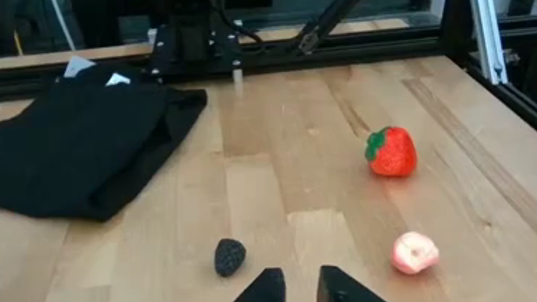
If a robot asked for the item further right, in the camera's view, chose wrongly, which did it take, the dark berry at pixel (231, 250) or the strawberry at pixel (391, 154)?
the dark berry

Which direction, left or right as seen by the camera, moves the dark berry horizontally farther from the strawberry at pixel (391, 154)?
left

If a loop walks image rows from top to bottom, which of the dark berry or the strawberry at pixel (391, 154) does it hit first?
the strawberry

